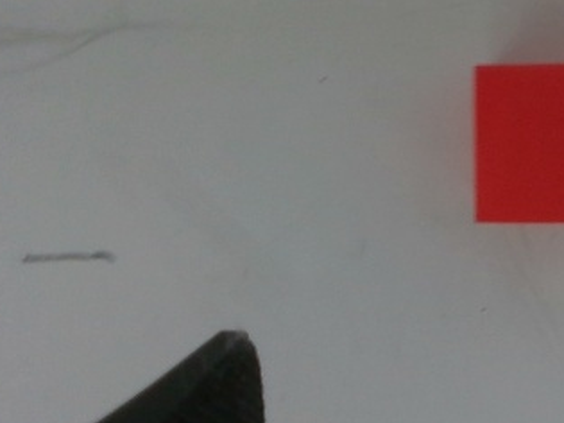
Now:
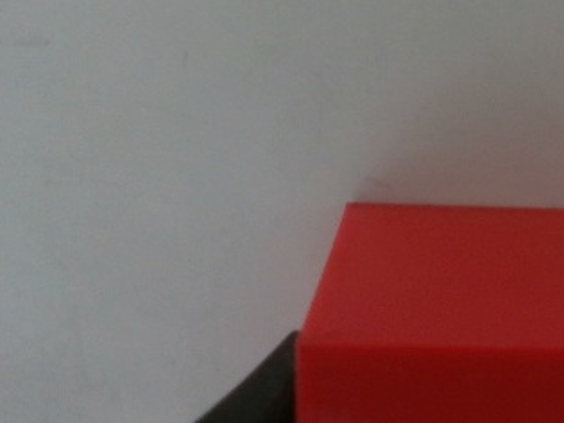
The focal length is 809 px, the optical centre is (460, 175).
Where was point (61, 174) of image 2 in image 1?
out of view
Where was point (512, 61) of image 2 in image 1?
out of view
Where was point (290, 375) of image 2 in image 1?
on the gripper
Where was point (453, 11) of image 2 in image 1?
out of view
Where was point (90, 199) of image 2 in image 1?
out of view
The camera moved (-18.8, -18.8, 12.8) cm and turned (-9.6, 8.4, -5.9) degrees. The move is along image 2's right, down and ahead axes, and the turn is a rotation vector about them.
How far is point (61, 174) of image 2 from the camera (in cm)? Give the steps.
Same point in image 1: out of view, so can't triangulate
Estimated depth ≈ 13.1 cm
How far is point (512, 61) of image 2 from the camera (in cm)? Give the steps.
Same point in image 1: out of view, so can't triangulate
Estimated depth ≈ 12.6 cm
